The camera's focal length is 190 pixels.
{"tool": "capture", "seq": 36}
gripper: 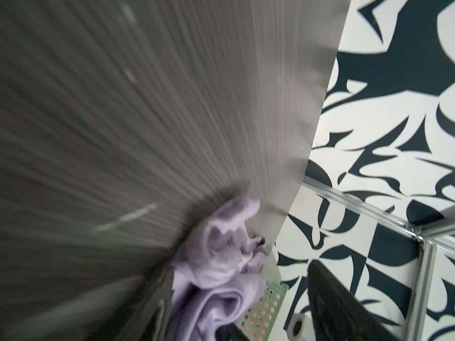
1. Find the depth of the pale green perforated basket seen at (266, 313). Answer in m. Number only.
0.444
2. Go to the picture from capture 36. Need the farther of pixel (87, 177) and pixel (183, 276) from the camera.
pixel (183, 276)
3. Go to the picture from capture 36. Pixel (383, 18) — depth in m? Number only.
0.267
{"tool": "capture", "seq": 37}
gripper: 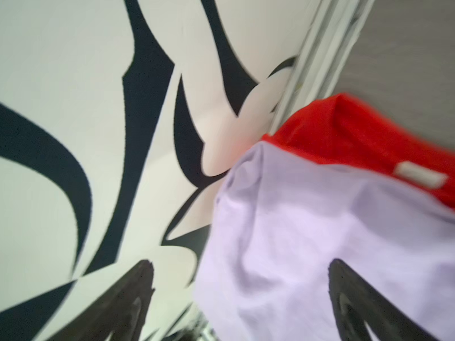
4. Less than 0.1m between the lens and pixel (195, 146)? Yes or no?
No
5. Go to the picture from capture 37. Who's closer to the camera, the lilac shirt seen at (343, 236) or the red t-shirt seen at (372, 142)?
lilac shirt
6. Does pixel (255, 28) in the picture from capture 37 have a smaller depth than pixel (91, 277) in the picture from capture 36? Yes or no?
No
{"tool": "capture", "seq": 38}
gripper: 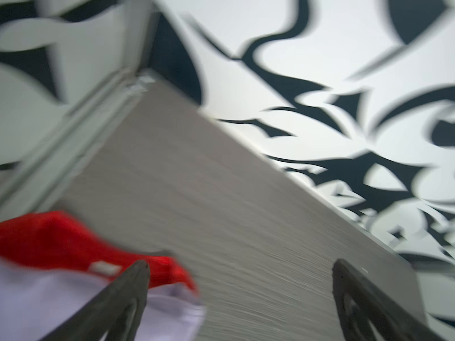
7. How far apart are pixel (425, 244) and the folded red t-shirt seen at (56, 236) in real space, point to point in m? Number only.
0.991
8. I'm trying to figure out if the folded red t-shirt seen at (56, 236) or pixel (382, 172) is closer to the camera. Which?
folded red t-shirt seen at (56, 236)
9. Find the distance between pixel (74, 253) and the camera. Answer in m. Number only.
0.236
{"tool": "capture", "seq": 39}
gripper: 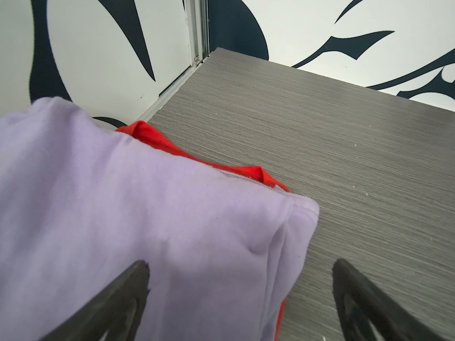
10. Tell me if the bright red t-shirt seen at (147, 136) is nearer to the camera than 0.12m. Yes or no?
No
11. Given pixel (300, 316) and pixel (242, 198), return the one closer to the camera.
pixel (242, 198)
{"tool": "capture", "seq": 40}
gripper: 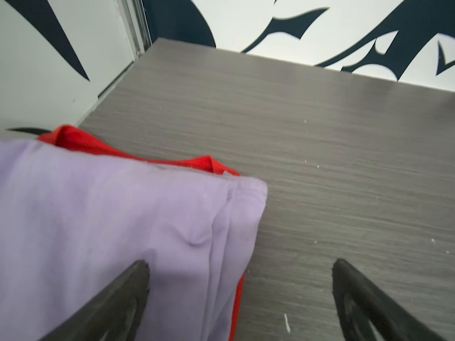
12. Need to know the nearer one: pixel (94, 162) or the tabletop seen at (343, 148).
pixel (94, 162)
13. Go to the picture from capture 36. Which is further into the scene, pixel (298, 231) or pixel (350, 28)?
pixel (298, 231)
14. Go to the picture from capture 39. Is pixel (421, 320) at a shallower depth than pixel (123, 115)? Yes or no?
Yes
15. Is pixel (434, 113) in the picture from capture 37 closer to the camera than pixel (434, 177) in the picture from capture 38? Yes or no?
Yes
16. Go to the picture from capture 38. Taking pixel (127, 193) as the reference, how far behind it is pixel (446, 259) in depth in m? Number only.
0.384
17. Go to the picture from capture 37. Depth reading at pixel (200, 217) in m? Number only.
0.251
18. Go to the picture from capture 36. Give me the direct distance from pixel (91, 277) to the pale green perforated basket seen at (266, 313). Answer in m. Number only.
0.485
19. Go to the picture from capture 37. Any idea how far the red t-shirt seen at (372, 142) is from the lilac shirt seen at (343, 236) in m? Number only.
0.084
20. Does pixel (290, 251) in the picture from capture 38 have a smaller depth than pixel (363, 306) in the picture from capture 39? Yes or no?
No
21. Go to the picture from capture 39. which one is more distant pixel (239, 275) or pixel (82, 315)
pixel (239, 275)
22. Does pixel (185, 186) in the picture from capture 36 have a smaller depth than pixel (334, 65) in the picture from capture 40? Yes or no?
Yes
